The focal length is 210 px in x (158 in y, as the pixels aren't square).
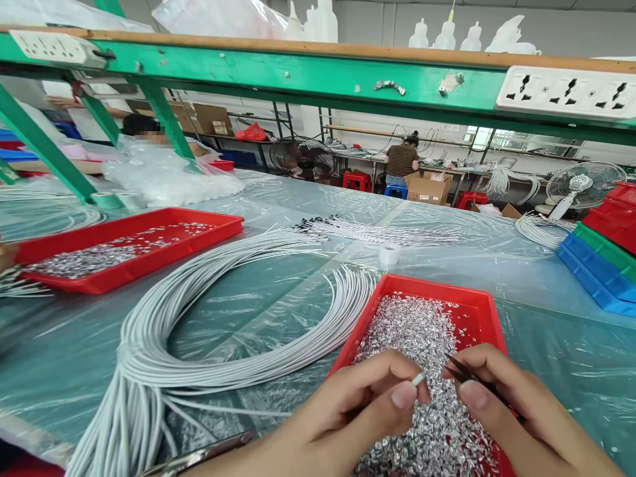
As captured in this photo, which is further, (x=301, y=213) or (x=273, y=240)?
(x=301, y=213)

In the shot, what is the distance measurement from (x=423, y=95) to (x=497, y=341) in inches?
20.37

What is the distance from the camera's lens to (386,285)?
1.530ft

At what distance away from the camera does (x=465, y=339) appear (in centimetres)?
31.7

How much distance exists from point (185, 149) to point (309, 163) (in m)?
0.62

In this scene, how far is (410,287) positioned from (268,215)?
690 mm

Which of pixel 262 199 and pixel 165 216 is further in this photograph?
pixel 262 199

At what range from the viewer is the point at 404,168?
7.495ft

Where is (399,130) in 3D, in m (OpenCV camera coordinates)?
(1.002, -1.883, 2.558)

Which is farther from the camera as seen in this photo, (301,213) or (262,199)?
(262,199)

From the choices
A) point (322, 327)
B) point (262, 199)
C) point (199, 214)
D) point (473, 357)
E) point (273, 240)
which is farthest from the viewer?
point (262, 199)

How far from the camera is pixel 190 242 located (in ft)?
2.35

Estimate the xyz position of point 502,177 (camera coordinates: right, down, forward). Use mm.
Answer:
(2043, -983, 1827)

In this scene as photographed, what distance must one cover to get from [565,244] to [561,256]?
2.37 inches

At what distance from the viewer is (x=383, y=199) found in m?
1.09

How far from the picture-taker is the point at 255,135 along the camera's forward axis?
11.199 feet

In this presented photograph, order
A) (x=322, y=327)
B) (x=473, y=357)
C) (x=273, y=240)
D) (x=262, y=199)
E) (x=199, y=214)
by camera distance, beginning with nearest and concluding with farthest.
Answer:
(x=473, y=357)
(x=322, y=327)
(x=273, y=240)
(x=199, y=214)
(x=262, y=199)

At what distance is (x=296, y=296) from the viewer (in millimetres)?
514

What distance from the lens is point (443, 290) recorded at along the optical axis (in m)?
0.41

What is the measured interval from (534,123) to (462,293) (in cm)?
53.2

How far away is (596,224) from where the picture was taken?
348 millimetres

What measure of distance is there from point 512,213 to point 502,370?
203.4 centimetres

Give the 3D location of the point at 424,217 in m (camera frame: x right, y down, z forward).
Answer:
(0.465, -0.131, 0.856)
